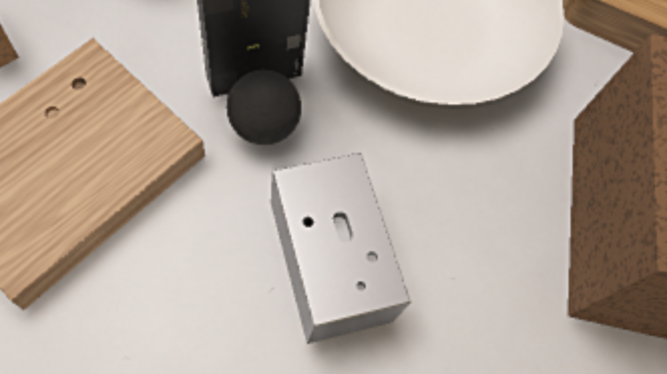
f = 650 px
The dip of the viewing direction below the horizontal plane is 66 deg.
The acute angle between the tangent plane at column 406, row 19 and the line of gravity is 90 deg.
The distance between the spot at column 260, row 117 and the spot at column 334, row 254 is 8.1 cm.
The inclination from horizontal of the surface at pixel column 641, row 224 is 90 deg.
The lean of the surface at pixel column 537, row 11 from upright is 41 deg.
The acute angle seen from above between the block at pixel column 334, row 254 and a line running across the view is 74 deg.
